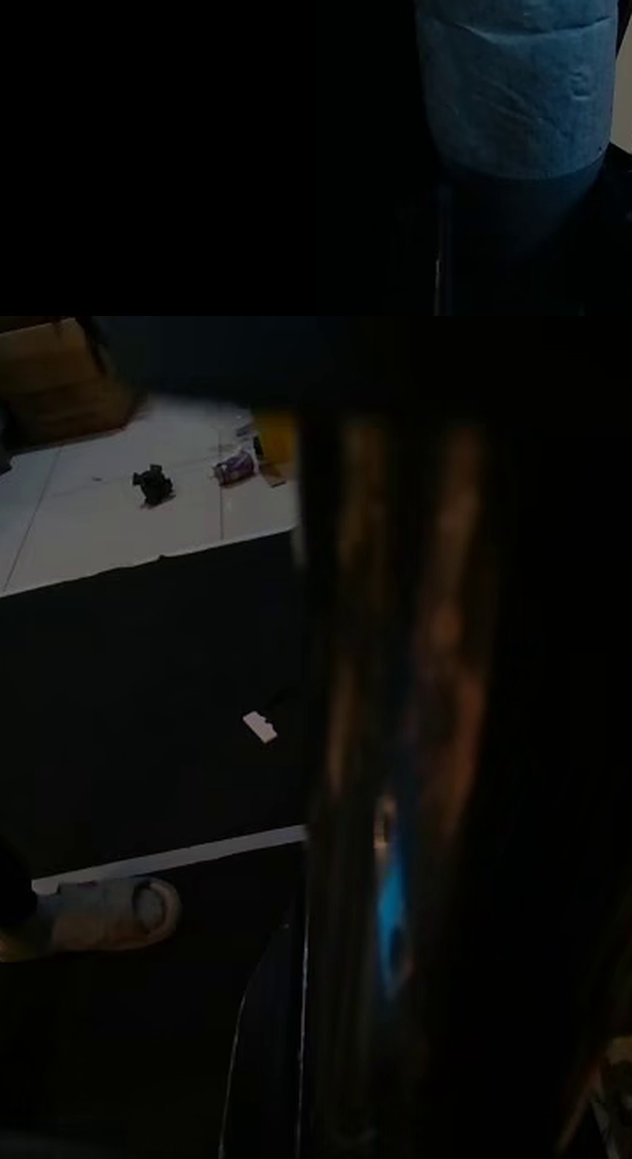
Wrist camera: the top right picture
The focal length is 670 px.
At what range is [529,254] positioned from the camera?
86 millimetres

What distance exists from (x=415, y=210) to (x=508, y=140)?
0.045ft

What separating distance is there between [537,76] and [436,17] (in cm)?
1.3

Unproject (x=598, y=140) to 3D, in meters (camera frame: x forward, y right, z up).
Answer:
(0.081, 0.015, 0.002)

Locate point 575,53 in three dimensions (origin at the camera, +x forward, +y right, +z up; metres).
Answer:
(0.073, 0.012, 0.012)

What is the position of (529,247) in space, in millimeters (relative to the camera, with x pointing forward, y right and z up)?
(85, 7, -11)

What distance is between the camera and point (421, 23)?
77 mm

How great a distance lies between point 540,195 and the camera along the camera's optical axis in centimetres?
8.1

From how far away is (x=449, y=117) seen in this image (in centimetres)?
8.1

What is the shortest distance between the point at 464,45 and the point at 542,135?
1.4cm

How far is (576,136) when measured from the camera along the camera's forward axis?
3.08 inches

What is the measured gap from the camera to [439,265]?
7.3 centimetres

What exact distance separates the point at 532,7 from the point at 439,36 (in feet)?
0.039

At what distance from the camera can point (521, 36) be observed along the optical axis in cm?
7.2

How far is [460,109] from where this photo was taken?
7.9 centimetres

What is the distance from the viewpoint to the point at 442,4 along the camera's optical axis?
73mm
